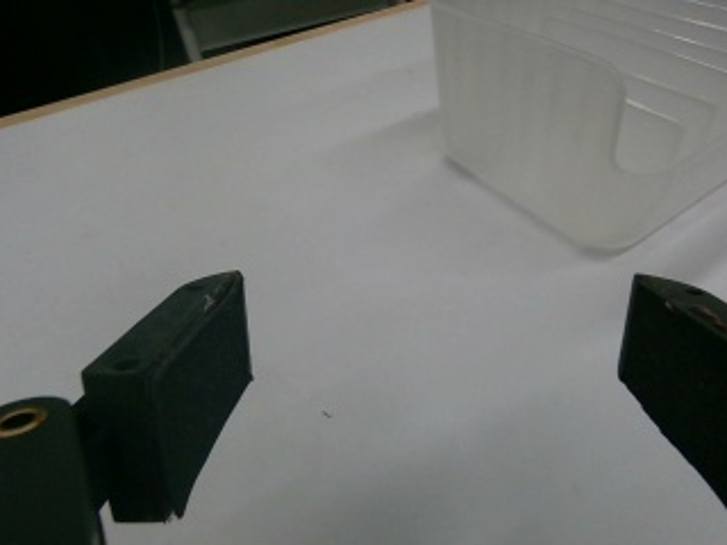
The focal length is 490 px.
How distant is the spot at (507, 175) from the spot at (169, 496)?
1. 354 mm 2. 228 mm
2.
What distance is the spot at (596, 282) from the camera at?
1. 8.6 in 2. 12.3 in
1.
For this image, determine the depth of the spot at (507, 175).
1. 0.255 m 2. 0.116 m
1.
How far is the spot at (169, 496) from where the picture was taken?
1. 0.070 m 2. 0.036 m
1.
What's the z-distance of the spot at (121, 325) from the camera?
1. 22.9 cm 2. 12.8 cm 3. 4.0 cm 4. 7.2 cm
1.
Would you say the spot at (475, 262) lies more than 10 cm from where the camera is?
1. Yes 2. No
1.
